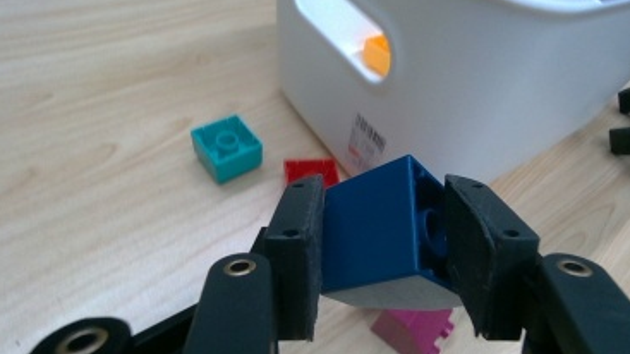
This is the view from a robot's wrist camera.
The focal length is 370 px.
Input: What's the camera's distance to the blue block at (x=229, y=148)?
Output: 8.8 inches.
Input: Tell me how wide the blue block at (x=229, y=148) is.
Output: 1.4 inches.
